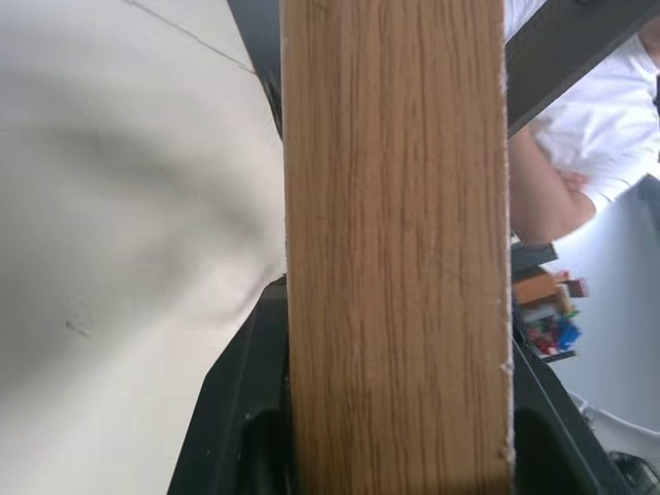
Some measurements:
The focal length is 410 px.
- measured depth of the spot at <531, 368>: 7.2 cm.
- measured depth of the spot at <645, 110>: 80.0 cm.
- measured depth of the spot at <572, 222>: 79.1 cm.
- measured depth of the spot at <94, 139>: 20.3 cm.
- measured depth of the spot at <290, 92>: 6.1 cm.
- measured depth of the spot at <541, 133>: 81.8 cm.
